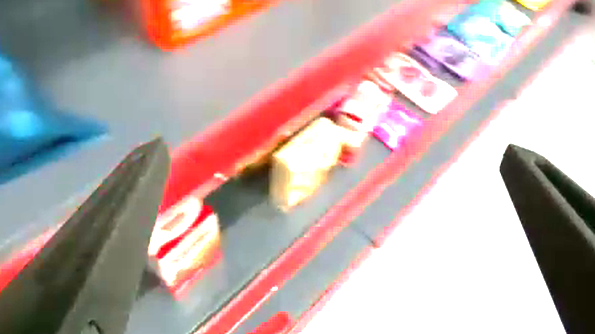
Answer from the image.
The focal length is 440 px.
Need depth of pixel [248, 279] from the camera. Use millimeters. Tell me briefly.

Around 704 mm.

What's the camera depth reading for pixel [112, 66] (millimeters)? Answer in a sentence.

The depth is 381 mm.

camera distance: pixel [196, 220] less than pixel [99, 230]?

no

